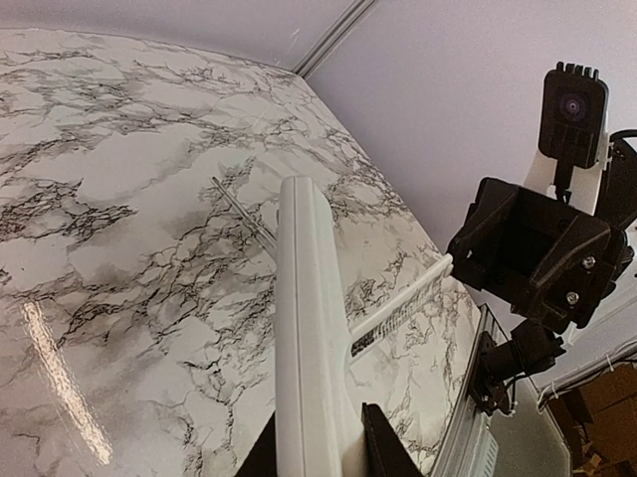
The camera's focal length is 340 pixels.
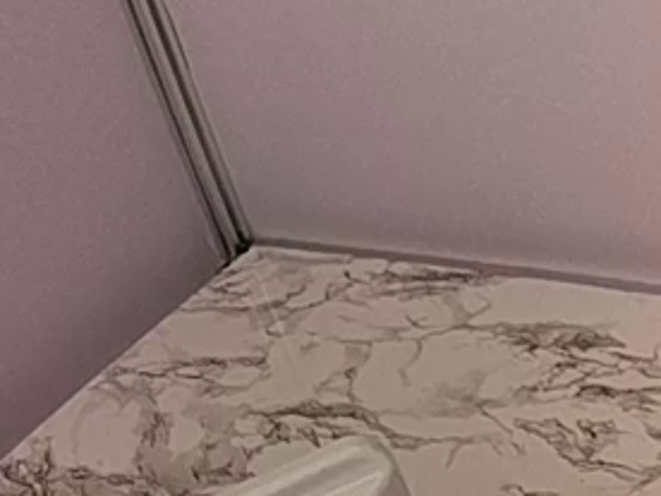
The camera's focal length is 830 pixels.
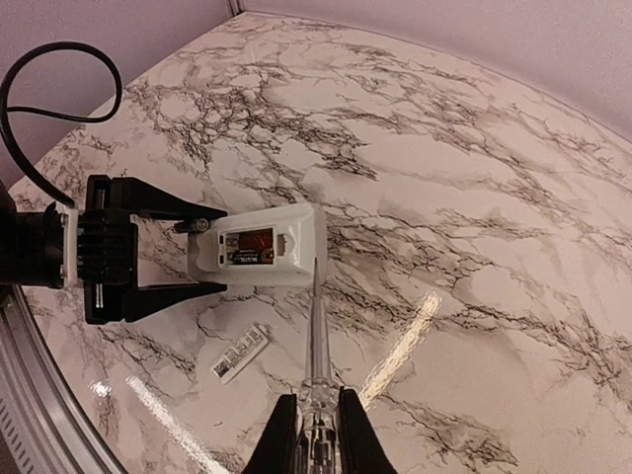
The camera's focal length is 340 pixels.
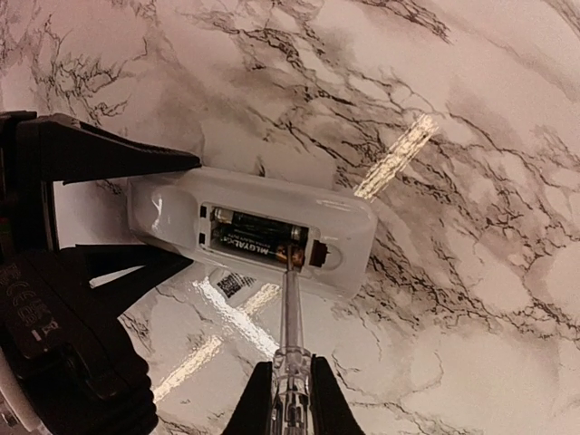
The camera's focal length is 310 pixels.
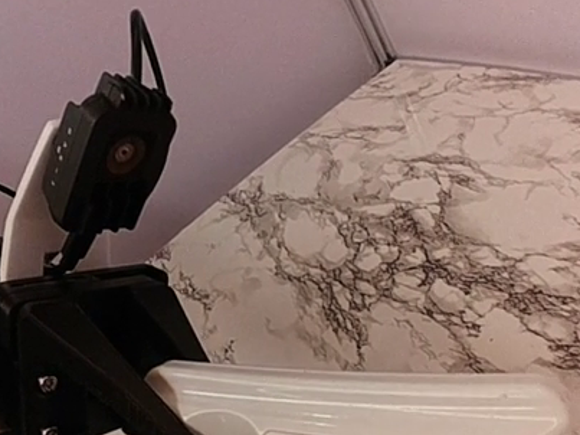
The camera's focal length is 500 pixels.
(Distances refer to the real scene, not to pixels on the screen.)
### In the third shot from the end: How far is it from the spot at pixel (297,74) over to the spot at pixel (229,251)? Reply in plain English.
It comes to 375 millimetres.

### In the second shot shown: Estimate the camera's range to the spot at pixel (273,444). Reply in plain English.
The depth is 567 millimetres.

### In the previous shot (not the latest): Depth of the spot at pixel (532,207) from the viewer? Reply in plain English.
About 141 millimetres.

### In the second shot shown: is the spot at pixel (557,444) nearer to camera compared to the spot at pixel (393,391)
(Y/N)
Y.

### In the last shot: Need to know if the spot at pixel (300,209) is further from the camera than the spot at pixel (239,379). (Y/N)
Y.

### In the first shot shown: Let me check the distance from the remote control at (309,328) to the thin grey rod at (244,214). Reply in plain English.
276 millimetres or so.

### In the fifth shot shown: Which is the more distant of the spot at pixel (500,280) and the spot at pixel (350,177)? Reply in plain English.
It would be the spot at pixel (350,177).

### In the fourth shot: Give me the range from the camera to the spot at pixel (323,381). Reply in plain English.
Close to 76 millimetres.

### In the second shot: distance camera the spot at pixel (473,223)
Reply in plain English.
I'd say 718 millimetres.

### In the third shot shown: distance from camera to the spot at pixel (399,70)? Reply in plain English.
That's 471 millimetres.

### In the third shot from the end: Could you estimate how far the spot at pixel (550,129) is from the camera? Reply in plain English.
That's 375 millimetres.

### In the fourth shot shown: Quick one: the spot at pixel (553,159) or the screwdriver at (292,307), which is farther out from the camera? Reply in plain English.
It would be the spot at pixel (553,159).

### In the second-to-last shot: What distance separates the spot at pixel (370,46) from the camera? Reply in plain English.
Estimated at 155 millimetres.

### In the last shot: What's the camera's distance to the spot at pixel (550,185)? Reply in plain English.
I'd say 407 millimetres.

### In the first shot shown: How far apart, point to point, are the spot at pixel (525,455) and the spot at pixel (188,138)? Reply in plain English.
About 737 millimetres.

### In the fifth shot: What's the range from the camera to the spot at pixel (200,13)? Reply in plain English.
Close to 662 millimetres.

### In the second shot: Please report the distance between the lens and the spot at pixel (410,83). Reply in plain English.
It's roughly 683 millimetres from the lens.

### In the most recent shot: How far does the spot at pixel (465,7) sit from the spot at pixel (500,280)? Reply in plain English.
Estimated: 435 millimetres.

